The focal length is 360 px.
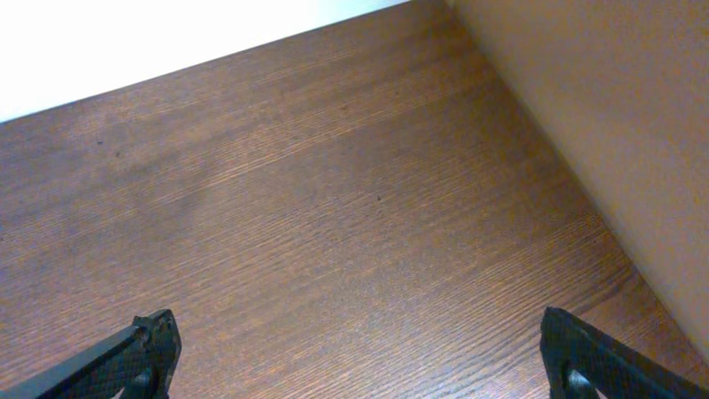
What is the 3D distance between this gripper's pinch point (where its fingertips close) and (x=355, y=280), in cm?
24.0

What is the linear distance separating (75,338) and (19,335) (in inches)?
1.72

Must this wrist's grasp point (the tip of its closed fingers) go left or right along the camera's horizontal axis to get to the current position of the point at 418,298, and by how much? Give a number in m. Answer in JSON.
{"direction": "right", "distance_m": 0.062}

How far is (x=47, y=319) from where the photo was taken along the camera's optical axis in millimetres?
297

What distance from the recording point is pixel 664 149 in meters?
0.302

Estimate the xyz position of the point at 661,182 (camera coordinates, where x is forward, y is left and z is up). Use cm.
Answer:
(31.2, -27.3, 1.4)

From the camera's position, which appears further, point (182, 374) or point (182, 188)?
point (182, 188)

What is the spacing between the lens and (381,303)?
32.6 centimetres

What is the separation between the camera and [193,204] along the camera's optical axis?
13.53 inches

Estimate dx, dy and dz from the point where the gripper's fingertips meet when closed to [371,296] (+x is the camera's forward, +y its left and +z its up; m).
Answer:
(0.233, -0.019, -0.055)

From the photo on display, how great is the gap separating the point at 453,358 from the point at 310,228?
0.173 meters

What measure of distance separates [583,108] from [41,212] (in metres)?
0.529

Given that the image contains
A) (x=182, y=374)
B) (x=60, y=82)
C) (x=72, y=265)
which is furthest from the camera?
(x=60, y=82)

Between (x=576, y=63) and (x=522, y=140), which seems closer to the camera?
(x=576, y=63)

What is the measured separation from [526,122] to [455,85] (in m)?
0.092

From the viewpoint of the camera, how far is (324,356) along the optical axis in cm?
30.6

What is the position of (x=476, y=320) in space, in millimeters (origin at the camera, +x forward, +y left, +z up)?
(328, -115, -112)

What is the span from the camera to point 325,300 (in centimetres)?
32.3

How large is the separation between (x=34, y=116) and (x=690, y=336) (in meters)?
0.677

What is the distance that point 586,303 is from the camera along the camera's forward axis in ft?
1.124

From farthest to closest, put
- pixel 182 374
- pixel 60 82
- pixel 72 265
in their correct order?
pixel 60 82
pixel 72 265
pixel 182 374

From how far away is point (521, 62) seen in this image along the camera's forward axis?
40.7 cm

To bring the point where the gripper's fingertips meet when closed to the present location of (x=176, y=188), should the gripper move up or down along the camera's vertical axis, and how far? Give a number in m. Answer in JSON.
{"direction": "up", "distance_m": 0.044}

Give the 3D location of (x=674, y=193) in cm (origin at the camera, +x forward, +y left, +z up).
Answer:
(30.7, -27.9, 0.4)

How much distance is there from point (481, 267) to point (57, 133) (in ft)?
1.445

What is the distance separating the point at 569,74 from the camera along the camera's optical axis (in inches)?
14.07

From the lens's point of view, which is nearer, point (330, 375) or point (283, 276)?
point (330, 375)
